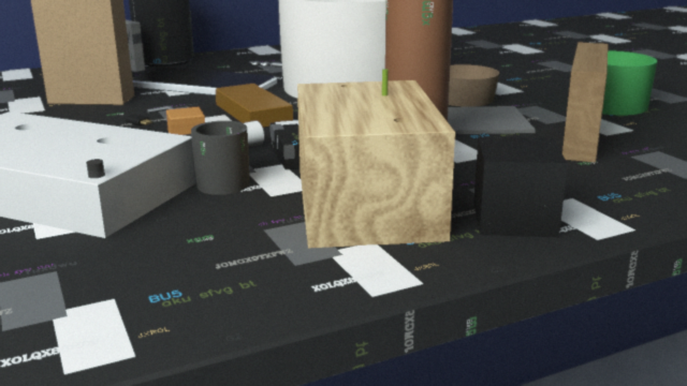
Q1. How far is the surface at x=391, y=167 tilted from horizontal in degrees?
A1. 90°.

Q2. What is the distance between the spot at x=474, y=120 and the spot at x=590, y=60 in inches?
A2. 4.8 inches.

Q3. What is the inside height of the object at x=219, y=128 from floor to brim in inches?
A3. 1.5 inches.

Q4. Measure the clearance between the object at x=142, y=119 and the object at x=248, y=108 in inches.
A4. 3.0 inches.

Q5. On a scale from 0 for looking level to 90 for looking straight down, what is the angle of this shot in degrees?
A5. 22°.

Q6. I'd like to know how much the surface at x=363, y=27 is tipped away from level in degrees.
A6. 90°.

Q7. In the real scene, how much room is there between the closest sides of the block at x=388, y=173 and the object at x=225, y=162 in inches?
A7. 1.5 inches.

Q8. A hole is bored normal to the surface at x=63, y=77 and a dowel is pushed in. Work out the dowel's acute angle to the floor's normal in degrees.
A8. 90°.

